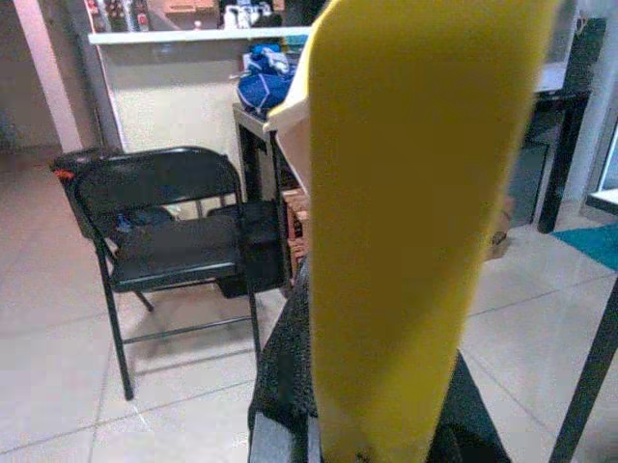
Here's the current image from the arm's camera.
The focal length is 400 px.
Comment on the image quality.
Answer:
The image is grainy and somewhat soft, with the close yellow object looking blurred.
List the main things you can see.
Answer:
I can see a large yellow object up close, a folding chair, a light counter with items on it, a dark table with a blue bundle on top, a teal mat and a tiled floor.
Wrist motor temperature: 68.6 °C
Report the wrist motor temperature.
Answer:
The wrist motor temperature is 68.6 °C.
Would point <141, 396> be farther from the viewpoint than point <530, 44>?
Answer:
Yes.
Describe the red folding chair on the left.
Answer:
The folding chair on the left is black, not red, with a padded-looking seat and a metal frame.
